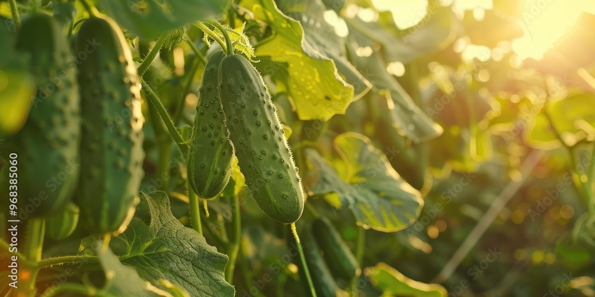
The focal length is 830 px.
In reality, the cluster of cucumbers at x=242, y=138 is 0.066 meters wide.
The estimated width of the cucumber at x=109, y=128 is 0.032 meters.
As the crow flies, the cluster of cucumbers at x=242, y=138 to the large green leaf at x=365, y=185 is 0.357 meters.
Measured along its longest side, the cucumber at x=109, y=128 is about 0.118 meters.
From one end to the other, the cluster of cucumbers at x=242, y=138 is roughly 0.115 meters.
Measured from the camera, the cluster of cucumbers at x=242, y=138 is 0.536 meters away.
